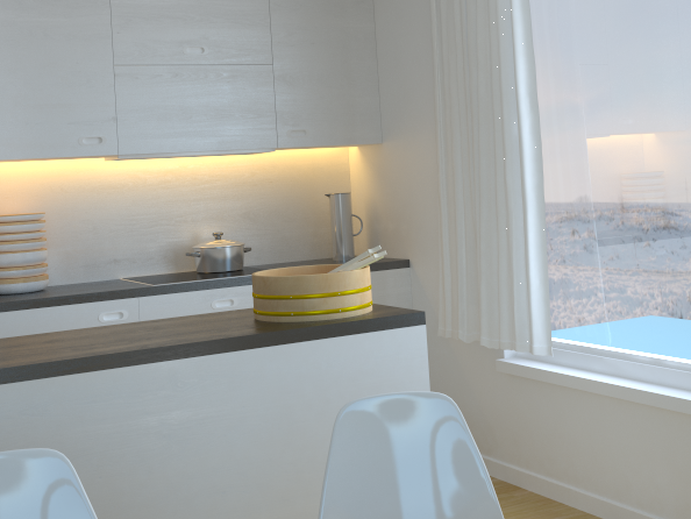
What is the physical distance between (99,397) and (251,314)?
0.75 meters

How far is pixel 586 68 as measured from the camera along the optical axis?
405cm

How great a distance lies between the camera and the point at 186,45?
15.9ft

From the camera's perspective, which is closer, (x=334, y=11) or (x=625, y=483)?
(x=625, y=483)

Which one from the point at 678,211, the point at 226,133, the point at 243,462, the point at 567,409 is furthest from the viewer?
the point at 226,133

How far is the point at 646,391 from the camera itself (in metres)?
3.76

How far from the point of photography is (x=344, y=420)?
2223 millimetres

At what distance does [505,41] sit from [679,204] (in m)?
1.04

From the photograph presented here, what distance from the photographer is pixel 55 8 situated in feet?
15.0

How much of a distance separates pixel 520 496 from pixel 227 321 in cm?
182

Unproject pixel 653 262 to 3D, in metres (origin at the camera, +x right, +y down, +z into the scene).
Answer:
(1.15, 0.01, 3.85)

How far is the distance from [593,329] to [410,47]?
1.72 m

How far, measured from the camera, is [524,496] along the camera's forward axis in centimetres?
445

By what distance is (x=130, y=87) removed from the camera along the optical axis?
187 inches

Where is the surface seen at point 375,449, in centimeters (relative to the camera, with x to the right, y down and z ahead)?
(6, 40, 223)

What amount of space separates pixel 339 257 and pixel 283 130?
771mm

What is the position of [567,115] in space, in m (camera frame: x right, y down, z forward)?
(0.91, -0.59, 4.19)

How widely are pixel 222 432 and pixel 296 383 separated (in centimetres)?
25

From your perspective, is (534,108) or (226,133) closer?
(534,108)

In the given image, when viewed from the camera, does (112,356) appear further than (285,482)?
No

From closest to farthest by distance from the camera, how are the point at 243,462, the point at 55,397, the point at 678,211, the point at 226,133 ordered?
1. the point at 55,397
2. the point at 243,462
3. the point at 678,211
4. the point at 226,133

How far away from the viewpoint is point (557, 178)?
169 inches

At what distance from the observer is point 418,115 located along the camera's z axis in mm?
5032
